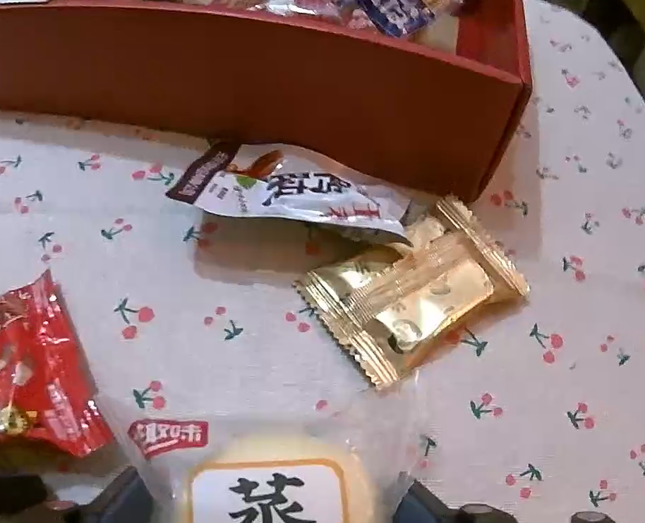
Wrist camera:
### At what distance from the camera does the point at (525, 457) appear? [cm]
16.2 centimeters.

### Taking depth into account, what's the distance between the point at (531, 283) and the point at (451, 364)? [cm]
5.4 centimeters.

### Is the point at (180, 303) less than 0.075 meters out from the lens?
No.

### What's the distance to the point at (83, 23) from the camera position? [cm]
17.9 centimeters.

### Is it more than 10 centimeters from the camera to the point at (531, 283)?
Yes.

